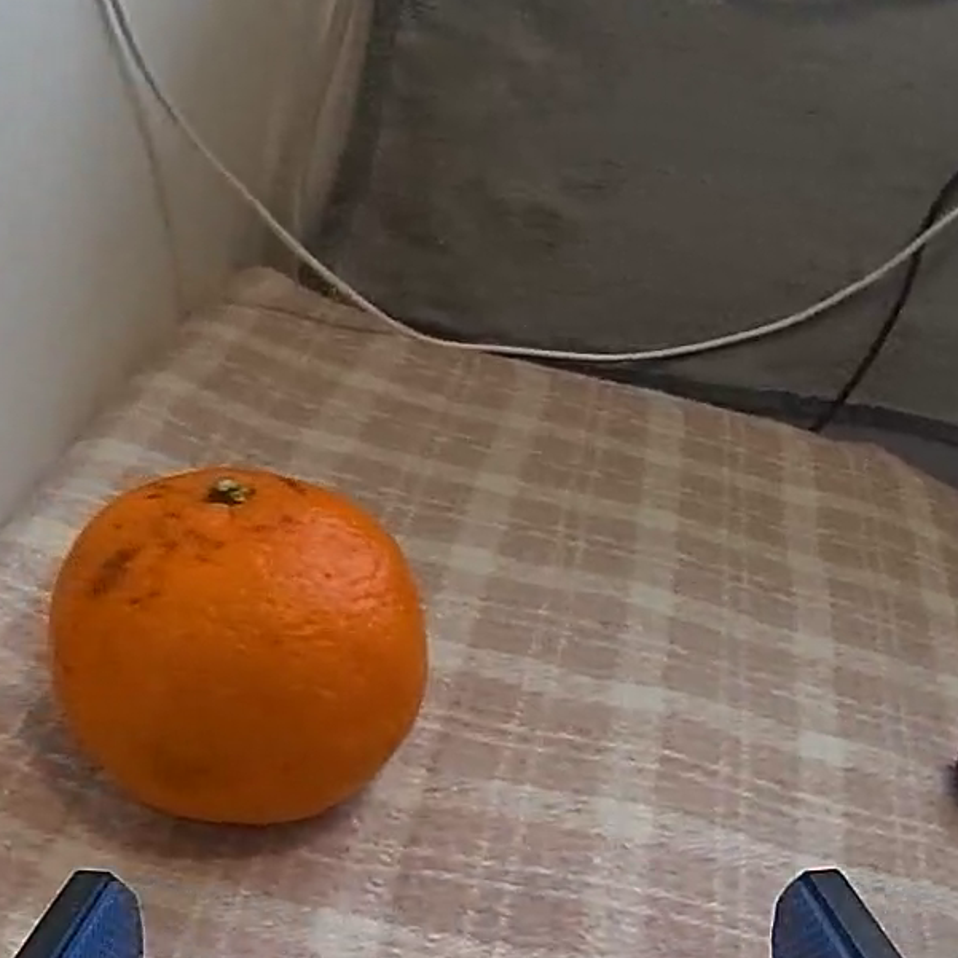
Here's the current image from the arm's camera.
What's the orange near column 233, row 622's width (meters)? ~0.07 m
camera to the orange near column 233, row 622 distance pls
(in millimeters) ~158 mm
